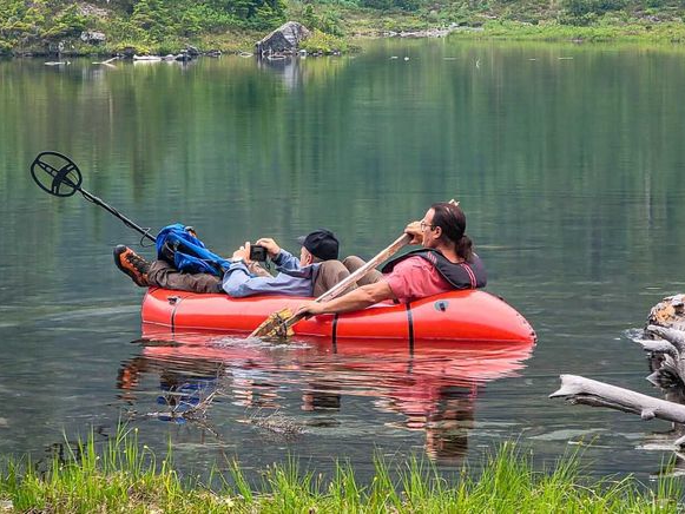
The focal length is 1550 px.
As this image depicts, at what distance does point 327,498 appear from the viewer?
7.79 metres

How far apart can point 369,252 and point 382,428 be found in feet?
27.1

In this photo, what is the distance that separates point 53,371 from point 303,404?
244cm

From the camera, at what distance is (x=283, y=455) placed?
9518 millimetres

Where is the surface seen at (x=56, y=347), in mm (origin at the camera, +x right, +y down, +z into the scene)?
(-2493, 785, 13460)

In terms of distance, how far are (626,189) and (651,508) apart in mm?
18403

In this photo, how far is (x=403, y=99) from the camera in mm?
46870

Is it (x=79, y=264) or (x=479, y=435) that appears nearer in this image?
(x=479, y=435)

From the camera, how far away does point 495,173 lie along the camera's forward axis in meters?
27.6

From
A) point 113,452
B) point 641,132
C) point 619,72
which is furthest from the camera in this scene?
point 619,72

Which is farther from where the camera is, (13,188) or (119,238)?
(13,188)

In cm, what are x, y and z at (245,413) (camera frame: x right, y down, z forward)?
(-67, 108, 1075)

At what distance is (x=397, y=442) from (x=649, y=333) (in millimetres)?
3641

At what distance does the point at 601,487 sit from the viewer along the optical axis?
28.6 ft

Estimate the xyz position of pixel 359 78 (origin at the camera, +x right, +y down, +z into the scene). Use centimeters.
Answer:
(64, -689, 5991)

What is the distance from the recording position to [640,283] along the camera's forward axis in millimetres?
16298

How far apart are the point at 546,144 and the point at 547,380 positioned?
70.4 ft

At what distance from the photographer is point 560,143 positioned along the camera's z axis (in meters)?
33.0

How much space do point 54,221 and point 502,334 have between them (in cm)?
1063

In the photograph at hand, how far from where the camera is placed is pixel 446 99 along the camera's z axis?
47496 millimetres

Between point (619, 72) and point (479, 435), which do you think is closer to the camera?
point (479, 435)

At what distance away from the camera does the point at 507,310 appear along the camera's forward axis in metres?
13.1

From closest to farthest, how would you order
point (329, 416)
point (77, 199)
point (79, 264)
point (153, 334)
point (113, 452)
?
point (113, 452), point (329, 416), point (153, 334), point (79, 264), point (77, 199)
